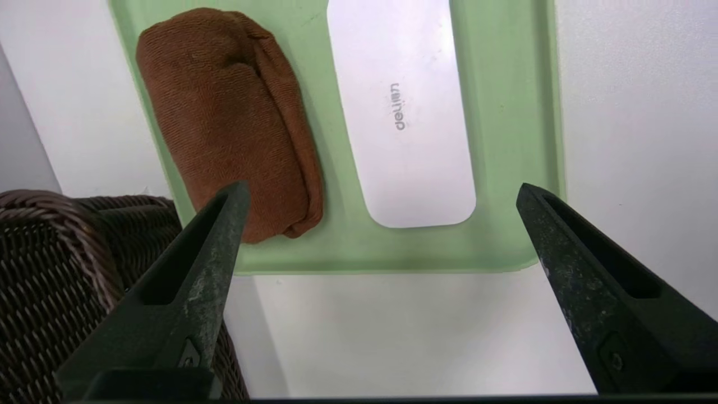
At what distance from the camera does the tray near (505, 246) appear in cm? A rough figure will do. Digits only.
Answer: 21
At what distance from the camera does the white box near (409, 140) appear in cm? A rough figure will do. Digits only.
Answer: 18
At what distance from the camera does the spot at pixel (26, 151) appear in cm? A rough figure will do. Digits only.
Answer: 33
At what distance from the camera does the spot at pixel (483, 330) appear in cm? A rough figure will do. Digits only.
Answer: 23
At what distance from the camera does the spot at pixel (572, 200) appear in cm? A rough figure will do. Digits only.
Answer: 19
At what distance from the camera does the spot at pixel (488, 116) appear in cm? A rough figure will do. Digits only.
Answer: 19
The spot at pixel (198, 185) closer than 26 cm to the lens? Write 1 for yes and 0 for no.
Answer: 1
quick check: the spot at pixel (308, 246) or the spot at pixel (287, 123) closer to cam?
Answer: spot at pixel (287, 123)
